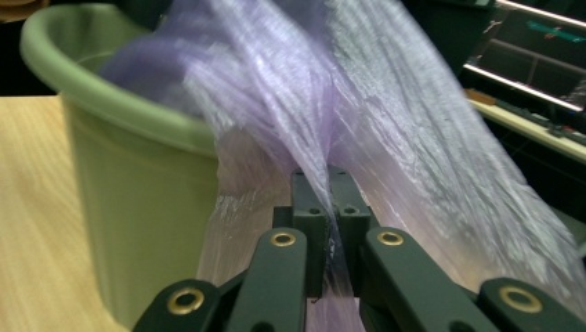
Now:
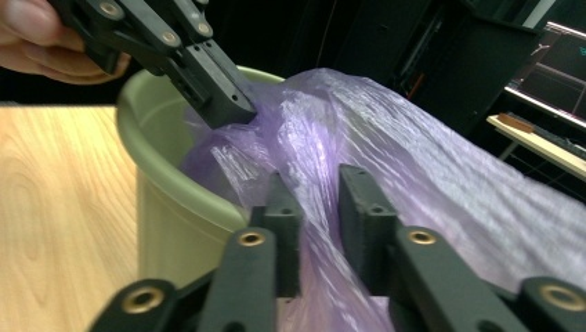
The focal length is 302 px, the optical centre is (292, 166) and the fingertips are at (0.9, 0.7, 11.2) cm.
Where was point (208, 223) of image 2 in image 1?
[145, 140]
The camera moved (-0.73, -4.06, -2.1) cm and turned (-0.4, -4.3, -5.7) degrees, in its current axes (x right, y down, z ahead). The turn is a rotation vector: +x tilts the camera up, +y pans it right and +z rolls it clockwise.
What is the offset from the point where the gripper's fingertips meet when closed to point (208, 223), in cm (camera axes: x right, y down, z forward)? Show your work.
In image 1: (145, 140)
Lens distortion: small
With the camera's turn undone = (145, 140) rotated by (0.4, 4.3, 5.7) degrees = (175, 126)
Disparity in y = 126 - 223 = -97 px
Pixels from centre = 126 - 166 = -40 px
Depth = (focal length * move down - pixels from centre * move ahead) / disparity = (302 * (-4.06) - (-40) * (-2.1)) / (-97) = (-1226.12 - 84) / (-97) = -1310.12 / (-97) = 13.5 cm
Right of the camera = (x - centre x) * depth / focal length = (208 - 292) * 13.5 / 302 = -3.8 cm
Down from the camera = (y - centre y) * depth / focal length = (223 - 166) * 13.5 / 302 = 2.5 cm
From the fingertips = (right, down, depth) - fingertips = (-3.8, 2.5, 13.5) - (0.9, 0.7, 11.2) = (-4.7, 1.8, 2.3) cm
If I closed now, would that point be between the fingertips? no
